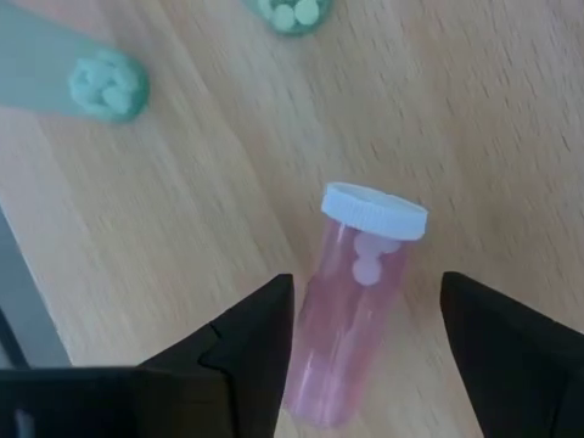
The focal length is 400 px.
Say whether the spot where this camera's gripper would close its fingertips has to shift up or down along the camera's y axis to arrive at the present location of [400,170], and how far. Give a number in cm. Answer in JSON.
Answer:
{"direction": "up", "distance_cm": 3.4}

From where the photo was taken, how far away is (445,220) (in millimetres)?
106

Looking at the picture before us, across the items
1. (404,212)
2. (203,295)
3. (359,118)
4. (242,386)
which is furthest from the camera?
(203,295)

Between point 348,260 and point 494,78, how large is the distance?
2.42 inches

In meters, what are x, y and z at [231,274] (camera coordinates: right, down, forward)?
(-0.019, 0.017, 0.127)

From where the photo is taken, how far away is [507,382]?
6.9 centimetres

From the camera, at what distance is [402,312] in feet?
0.368

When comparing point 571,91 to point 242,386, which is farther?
point 571,91

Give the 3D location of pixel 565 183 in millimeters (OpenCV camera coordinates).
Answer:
(72, -9, 96)

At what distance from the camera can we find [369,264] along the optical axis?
99 millimetres

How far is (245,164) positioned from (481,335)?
8.0 centimetres

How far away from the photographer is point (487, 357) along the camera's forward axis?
0.077 meters

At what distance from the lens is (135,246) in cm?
13.5

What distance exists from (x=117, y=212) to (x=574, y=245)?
13.8 centimetres

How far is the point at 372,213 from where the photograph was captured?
89 mm

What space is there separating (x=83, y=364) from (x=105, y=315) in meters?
0.021

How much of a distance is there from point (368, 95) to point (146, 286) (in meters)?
0.094

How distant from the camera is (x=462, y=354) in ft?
0.289

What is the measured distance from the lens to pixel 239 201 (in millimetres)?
123

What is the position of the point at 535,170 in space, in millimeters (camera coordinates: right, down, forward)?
(65, -13, 98)

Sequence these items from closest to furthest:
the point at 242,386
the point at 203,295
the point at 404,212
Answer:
the point at 242,386, the point at 404,212, the point at 203,295

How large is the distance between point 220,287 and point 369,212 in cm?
6.1

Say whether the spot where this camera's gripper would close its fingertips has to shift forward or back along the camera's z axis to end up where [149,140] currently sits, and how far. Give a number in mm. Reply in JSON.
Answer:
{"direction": "forward", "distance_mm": 22}

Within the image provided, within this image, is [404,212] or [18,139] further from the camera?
[18,139]

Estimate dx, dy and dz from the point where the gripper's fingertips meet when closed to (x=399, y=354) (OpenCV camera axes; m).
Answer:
(0.011, 0.020, 0.006)

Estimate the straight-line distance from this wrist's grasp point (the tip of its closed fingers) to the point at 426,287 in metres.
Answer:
0.017

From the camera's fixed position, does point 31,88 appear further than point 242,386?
Yes
